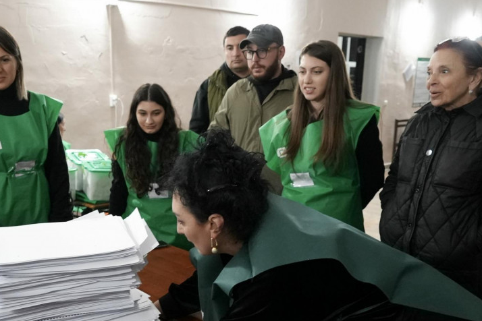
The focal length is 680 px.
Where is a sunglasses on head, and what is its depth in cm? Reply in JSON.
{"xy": [461, 40], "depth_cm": 231.8}
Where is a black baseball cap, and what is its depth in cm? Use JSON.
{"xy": [263, 36], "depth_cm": 295.3}
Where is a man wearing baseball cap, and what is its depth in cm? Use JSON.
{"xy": [257, 88], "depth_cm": 307.0}
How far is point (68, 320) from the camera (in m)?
1.686
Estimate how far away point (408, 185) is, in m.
2.433
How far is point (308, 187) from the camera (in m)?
2.596
